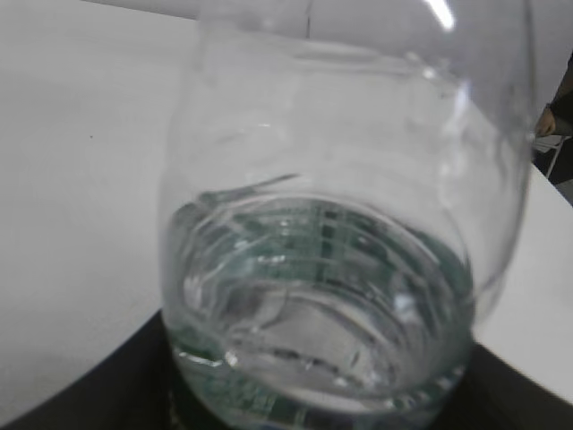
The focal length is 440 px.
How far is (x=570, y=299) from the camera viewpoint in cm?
22.5

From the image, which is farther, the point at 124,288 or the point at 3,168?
the point at 3,168

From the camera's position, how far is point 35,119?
0.30 metres

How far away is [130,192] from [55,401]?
18.1cm

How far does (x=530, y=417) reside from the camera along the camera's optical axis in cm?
6.8

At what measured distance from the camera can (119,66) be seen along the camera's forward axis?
40.9 centimetres

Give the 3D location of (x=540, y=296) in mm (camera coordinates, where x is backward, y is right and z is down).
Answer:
(-223, 127, 48)

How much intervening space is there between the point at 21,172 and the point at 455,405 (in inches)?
9.52

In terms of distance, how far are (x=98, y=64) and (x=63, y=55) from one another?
3.4 centimetres

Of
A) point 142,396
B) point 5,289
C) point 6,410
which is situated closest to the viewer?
point 142,396

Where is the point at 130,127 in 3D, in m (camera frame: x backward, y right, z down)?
(-0.310, -0.110, -0.051)

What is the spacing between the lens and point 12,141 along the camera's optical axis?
0.27 m

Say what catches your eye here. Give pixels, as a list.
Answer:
- bottle (331, 270)

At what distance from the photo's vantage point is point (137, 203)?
0.24 metres

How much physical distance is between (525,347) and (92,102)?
12.48 inches

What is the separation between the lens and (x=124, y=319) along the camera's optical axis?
17.0cm

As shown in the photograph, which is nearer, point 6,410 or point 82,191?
point 6,410

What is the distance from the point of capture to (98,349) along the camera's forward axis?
0.16m
